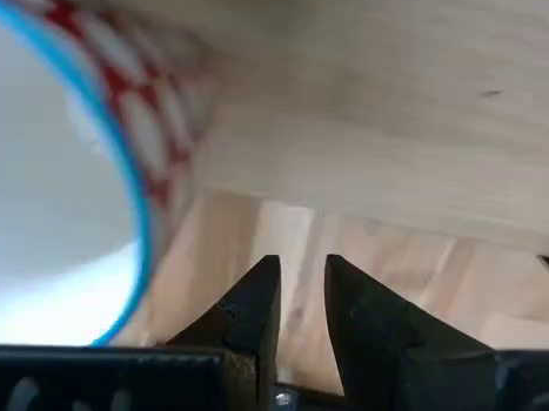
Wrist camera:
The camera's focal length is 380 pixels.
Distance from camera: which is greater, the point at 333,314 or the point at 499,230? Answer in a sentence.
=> Between the point at 499,230 and the point at 333,314, the one that lies farther from the camera is the point at 499,230.
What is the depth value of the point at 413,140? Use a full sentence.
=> The distance from the camera to the point at 413,140 comes out to 16.1 centimeters.
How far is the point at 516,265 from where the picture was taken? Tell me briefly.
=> The camera depth at the point at 516,265 is 23.3 centimeters.
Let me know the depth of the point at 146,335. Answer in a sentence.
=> The distance from the camera to the point at 146,335 is 28.1 centimeters.
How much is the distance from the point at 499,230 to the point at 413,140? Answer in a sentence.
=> Going straight from the point at 499,230 to the point at 413,140 covers 6.2 centimeters.
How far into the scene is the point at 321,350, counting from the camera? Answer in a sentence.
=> The estimated depth of the point at 321,350 from the camera is 27.4 centimeters.
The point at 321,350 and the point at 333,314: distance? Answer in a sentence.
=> The vector from the point at 321,350 to the point at 333,314 has a length of 19.9 centimeters.
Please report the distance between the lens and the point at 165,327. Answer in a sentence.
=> The photo places the point at 165,327 at a depth of 27.7 centimeters.
